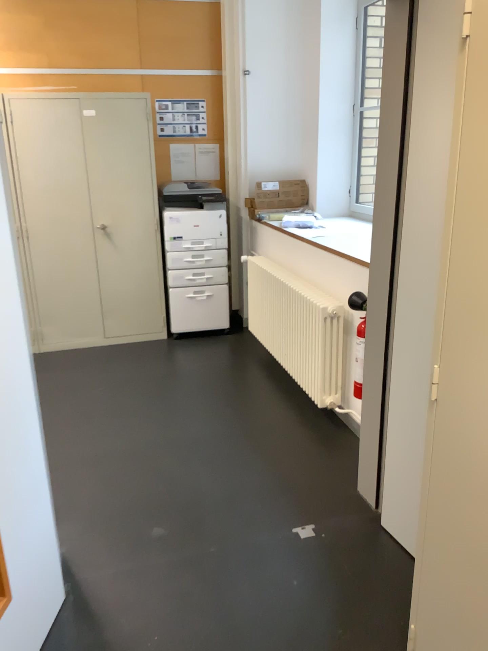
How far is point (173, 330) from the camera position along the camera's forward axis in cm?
448

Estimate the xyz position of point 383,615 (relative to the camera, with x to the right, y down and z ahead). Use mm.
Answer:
(472, 996, 1827)

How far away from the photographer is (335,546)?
213cm

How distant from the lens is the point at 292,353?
3400 millimetres

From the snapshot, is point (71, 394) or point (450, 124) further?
point (71, 394)

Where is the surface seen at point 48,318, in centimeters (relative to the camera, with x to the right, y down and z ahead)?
(-152, 0, 425)

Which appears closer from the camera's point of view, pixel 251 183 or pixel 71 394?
pixel 71 394

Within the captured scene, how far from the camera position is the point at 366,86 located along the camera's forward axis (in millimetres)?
4270

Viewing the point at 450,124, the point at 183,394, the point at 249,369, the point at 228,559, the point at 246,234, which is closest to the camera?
the point at 450,124

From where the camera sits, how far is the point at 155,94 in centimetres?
445

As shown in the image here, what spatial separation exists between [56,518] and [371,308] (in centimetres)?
159

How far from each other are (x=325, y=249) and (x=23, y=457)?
2.13 meters

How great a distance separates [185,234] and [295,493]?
243cm

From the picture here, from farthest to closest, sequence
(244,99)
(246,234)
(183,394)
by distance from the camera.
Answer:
(246,234) > (244,99) > (183,394)

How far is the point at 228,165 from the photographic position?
462 cm

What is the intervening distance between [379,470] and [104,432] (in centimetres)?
155

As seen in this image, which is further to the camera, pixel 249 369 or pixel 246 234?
pixel 246 234

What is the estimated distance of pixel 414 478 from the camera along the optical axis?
1947 millimetres

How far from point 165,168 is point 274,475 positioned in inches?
116

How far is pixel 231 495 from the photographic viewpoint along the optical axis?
2469 millimetres

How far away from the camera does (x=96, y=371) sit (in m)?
3.91

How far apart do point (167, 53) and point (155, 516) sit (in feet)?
11.9

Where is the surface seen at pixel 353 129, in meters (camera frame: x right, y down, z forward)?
(0.87, -1.48, 4.29)
